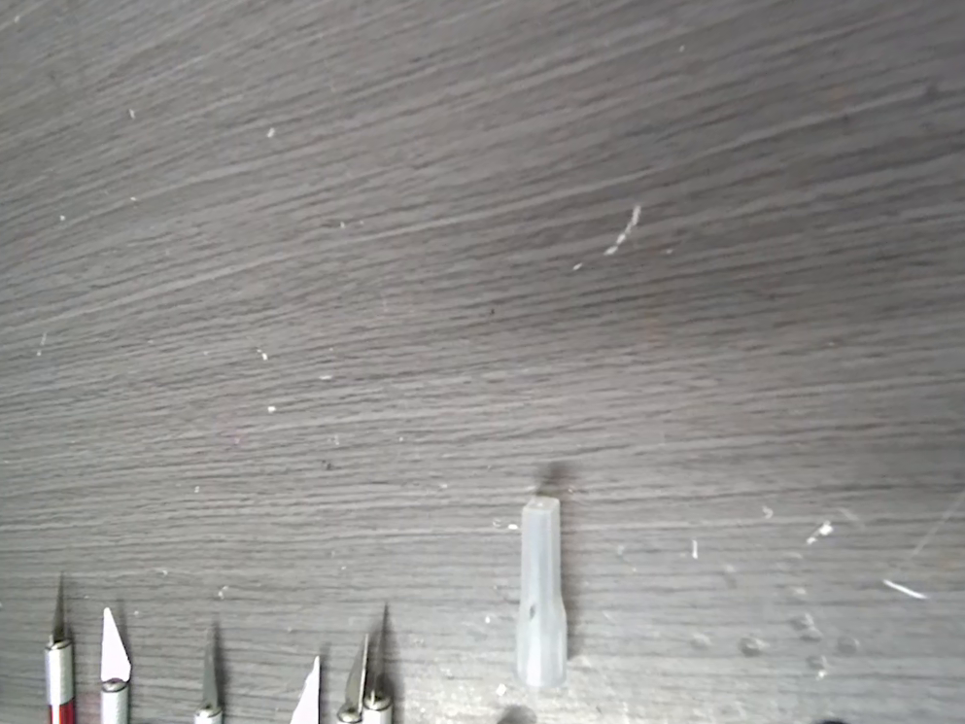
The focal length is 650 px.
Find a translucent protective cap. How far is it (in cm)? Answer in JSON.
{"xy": [541, 568], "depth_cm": 15.3}
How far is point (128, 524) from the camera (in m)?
0.227
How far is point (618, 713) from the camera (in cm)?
16.0
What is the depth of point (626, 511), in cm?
15.4
